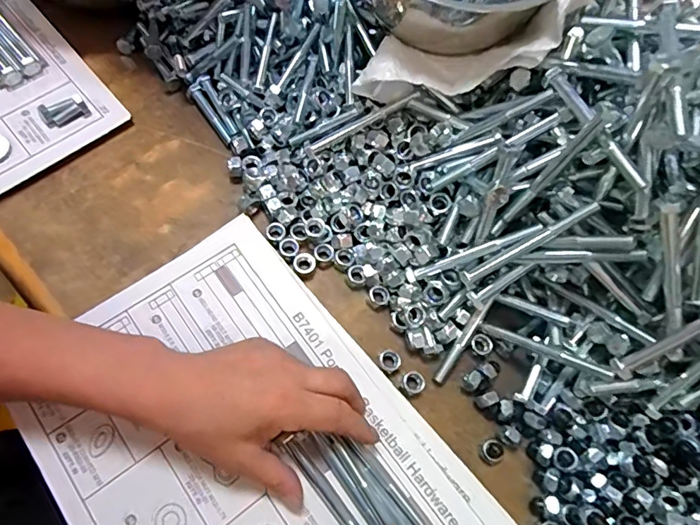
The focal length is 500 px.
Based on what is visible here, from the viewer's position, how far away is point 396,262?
0.405m

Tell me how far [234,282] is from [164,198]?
4.23 inches

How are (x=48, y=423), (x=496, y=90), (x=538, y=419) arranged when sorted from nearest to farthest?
1. (x=48, y=423)
2. (x=538, y=419)
3. (x=496, y=90)

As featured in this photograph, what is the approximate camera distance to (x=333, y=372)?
34.0 centimetres

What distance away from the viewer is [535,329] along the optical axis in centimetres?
42.7

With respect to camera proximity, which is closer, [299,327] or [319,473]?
[319,473]

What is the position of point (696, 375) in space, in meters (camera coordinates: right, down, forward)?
(0.231, 0.076, 0.359)

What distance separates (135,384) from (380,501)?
0.597 feet

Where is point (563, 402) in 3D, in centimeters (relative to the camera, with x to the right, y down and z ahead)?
(15.9, 10.5, 39.0)

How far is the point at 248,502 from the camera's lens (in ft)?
1.113

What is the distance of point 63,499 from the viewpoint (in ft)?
1.059

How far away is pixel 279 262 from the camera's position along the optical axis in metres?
0.413

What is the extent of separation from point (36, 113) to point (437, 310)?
1.308ft

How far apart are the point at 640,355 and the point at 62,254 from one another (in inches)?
17.40

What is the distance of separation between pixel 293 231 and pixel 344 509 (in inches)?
8.69

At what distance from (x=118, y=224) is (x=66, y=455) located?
0.189 meters

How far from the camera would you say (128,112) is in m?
0.457

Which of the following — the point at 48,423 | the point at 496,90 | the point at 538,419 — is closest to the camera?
the point at 48,423

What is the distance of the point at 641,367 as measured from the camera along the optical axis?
365 mm

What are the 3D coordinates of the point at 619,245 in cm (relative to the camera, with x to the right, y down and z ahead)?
(17.7, -1.2, 34.8)

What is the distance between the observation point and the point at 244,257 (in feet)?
1.340

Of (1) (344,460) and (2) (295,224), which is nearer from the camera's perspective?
(1) (344,460)
